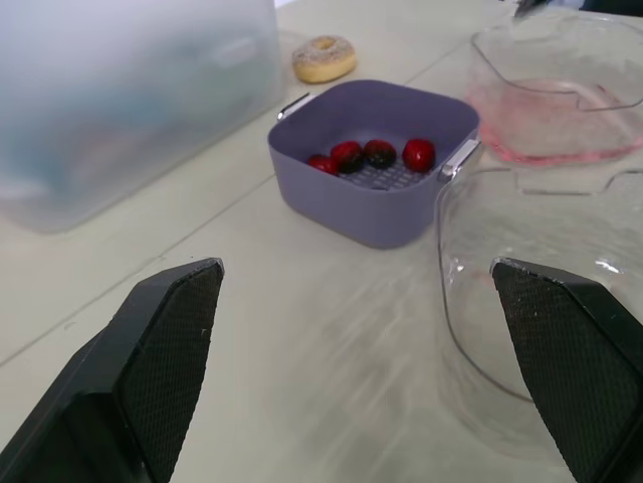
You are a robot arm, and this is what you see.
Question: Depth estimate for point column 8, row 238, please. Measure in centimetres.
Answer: 36.0

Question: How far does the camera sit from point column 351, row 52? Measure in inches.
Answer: 19.9

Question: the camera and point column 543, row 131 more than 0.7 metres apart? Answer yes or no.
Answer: no

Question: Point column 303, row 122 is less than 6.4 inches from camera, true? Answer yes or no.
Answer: no

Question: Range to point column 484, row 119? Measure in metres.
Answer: 0.362

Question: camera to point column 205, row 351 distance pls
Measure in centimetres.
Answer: 8.7

